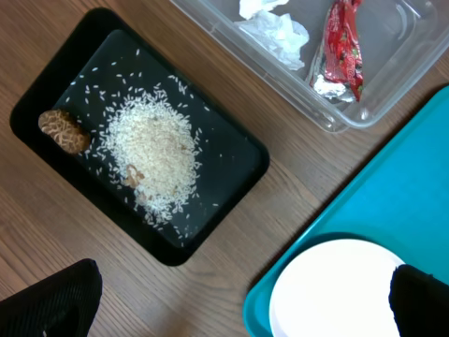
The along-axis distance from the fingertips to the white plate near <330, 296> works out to 21 cm.
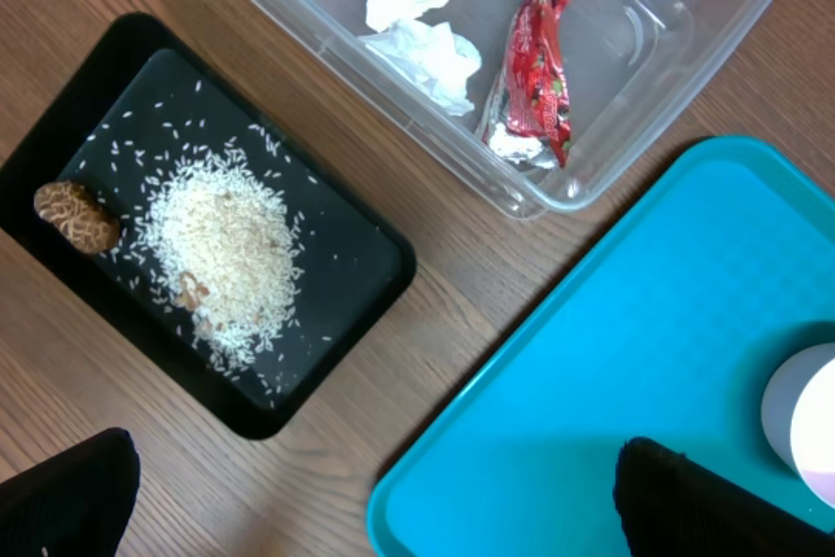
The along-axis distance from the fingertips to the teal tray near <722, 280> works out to 26 cm.
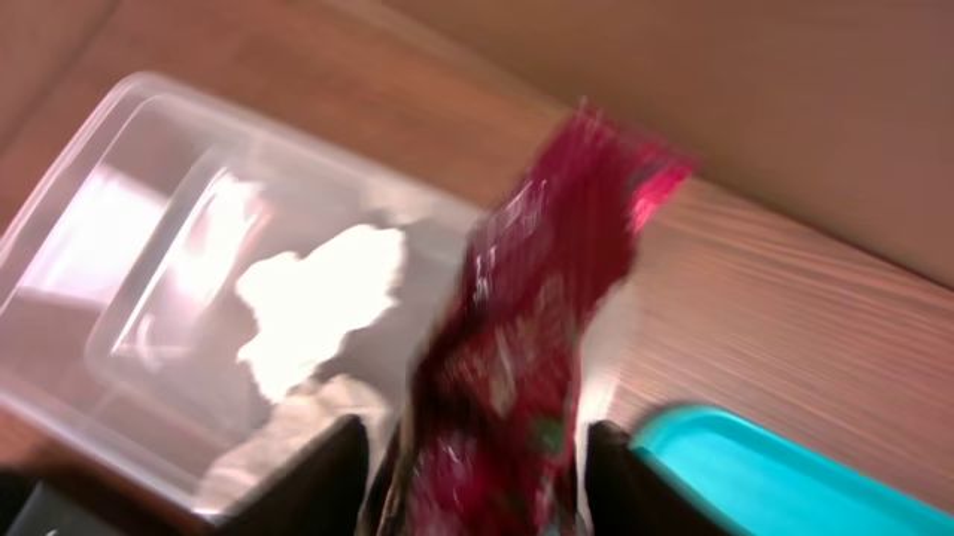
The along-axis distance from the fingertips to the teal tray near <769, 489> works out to 14 cm.
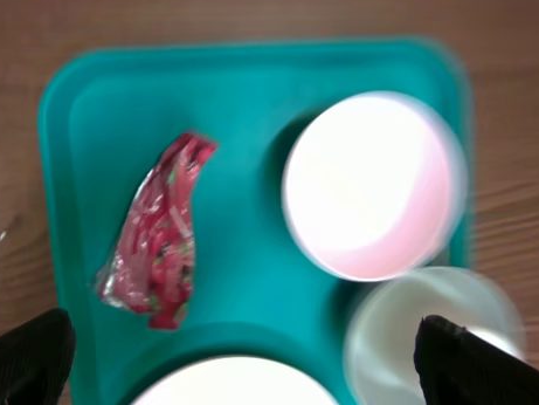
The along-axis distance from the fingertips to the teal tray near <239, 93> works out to 21 cm.
